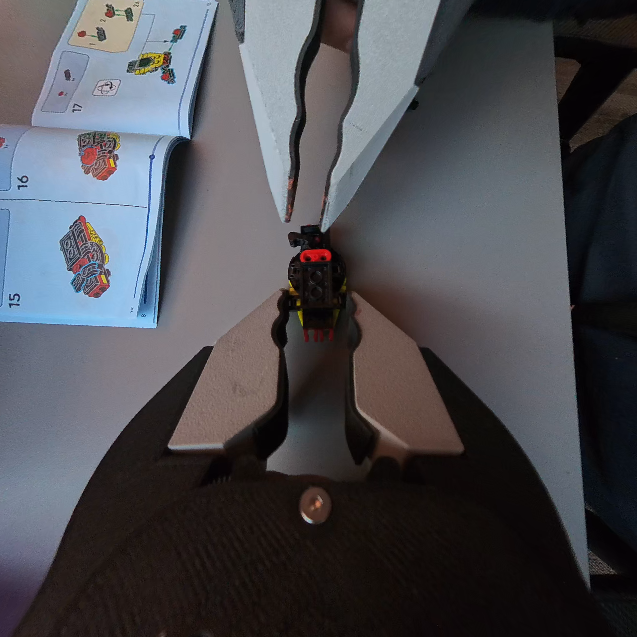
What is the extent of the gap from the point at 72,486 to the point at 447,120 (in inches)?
12.25

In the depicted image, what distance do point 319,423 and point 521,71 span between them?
0.951 feet

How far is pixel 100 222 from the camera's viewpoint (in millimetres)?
147

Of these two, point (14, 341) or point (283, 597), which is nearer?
point (283, 597)

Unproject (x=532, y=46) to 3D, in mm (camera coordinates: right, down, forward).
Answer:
(165, -209, 206)

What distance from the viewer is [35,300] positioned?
0.145m

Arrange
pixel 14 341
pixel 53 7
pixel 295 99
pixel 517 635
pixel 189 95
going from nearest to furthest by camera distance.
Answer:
pixel 517 635 < pixel 295 99 < pixel 14 341 < pixel 189 95 < pixel 53 7

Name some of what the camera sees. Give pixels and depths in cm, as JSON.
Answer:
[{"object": "model", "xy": [315, 282], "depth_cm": 13.2}]

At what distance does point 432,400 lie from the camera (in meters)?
0.075

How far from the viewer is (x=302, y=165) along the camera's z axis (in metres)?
0.177

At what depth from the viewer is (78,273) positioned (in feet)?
0.478

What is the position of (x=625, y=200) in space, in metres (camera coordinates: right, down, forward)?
(0.185, -0.071, 0.161)

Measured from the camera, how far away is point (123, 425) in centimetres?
13.7

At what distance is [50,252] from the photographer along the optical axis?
14.6 cm

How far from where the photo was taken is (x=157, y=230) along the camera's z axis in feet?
0.488

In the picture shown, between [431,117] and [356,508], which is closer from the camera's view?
[356,508]

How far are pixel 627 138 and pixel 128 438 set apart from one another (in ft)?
1.008

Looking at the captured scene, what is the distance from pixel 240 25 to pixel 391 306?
0.437ft
